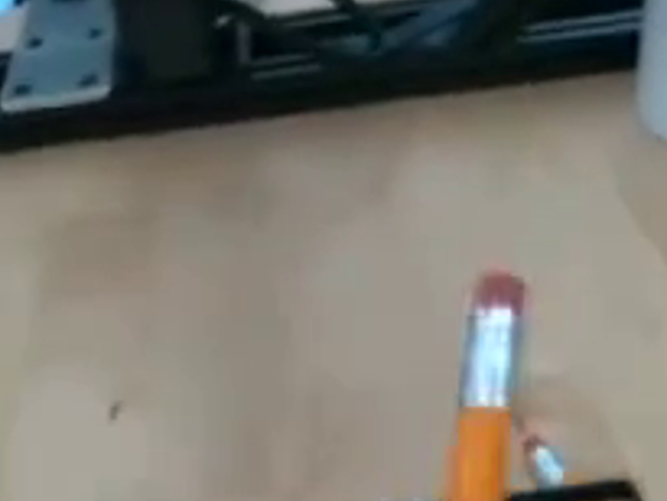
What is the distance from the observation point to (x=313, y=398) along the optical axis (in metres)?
0.34

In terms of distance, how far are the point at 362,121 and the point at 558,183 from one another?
0.329 ft

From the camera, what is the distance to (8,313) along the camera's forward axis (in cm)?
38.9

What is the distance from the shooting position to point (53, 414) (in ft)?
1.12

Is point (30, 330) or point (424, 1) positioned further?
point (424, 1)

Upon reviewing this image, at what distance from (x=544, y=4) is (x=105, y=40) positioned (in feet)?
0.69

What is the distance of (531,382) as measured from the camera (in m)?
0.34

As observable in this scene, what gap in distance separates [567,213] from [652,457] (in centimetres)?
13.2

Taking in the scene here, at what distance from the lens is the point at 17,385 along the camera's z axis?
354 millimetres

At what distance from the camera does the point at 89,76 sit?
0.49 meters

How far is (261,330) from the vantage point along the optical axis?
37.0 centimetres

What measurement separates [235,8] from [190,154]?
7.7 centimetres

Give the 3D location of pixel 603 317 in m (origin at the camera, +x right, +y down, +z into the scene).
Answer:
(0.091, 0.023, 0.360)

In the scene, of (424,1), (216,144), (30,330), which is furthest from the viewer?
(424,1)

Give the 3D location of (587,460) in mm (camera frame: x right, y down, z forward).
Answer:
(75, 62, 307)

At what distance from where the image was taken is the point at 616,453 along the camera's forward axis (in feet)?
1.01

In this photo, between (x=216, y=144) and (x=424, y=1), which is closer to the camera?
(x=216, y=144)

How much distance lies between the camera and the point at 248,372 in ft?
1.15

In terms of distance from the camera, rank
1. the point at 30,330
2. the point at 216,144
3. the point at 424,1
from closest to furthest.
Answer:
1. the point at 30,330
2. the point at 216,144
3. the point at 424,1

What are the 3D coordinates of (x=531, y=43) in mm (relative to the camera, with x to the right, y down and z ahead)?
(90, -93, 498)

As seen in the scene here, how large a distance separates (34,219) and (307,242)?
11.9 cm

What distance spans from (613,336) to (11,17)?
40.9 cm
